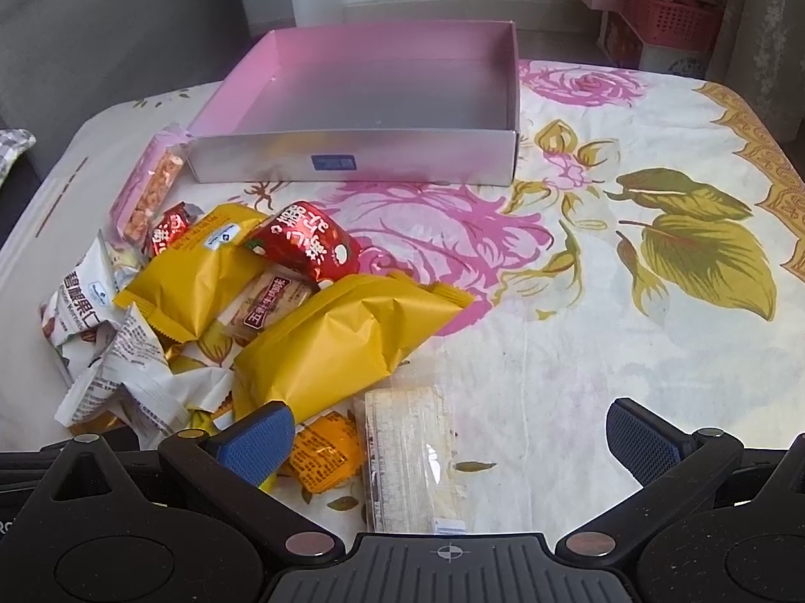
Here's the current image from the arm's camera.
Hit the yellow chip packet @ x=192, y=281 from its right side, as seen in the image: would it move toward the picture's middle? no
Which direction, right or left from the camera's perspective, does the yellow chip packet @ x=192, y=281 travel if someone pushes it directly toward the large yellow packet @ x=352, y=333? right
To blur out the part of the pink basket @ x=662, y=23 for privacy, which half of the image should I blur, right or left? right
